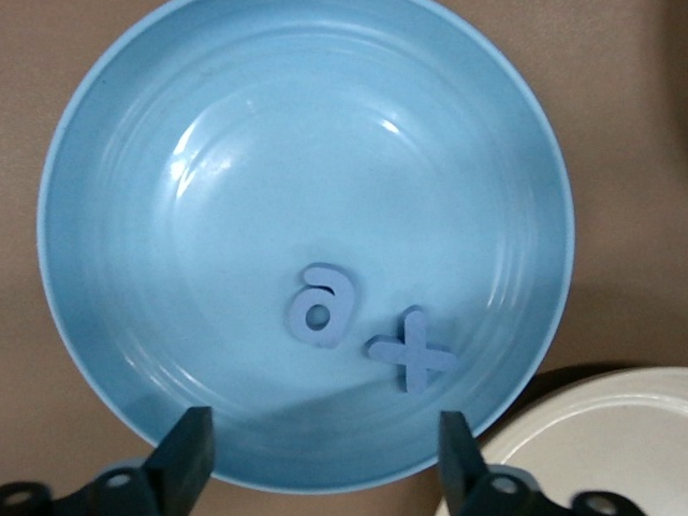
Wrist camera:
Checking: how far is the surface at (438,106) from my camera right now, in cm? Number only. 18.3
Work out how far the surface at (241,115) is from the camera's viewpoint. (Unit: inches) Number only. 7.3
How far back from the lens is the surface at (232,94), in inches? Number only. 7.2
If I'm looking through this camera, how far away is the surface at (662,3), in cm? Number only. 18.3
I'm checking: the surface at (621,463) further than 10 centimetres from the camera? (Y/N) Y
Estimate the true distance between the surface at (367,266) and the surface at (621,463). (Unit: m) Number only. 0.153
